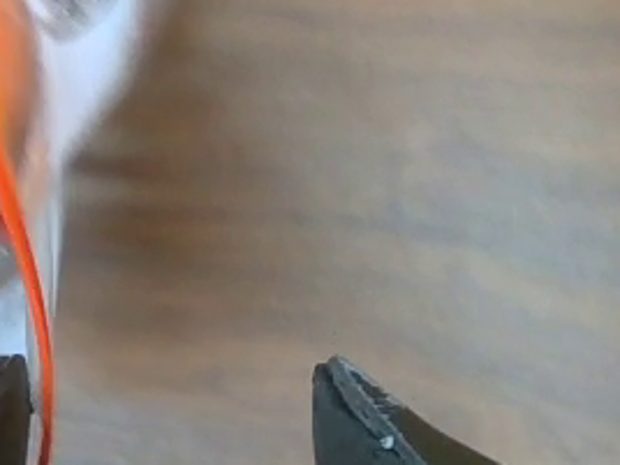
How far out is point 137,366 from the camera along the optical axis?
0.354 m

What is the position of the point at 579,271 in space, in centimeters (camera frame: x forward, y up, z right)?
(34.2, -1.4, 9.5)

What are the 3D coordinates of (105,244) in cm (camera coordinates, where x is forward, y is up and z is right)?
(36.0, -0.5, -8.2)

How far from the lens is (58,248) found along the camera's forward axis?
0.361 metres

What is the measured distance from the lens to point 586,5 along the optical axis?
1.152 feet

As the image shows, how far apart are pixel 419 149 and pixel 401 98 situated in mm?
21

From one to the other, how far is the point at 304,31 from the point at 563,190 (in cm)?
11.4

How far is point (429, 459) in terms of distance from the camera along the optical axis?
0.102 metres

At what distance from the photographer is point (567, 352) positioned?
1.115ft

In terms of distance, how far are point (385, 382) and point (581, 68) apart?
5.31 inches

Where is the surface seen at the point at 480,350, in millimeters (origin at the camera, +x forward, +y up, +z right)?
(343, -43, 61)

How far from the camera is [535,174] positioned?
0.347m

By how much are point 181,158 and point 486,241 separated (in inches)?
4.73

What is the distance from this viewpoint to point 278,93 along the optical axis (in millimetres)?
359

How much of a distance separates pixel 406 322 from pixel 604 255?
73 millimetres

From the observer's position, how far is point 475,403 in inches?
13.43

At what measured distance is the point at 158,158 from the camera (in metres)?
0.361

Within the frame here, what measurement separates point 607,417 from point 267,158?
0.155 m
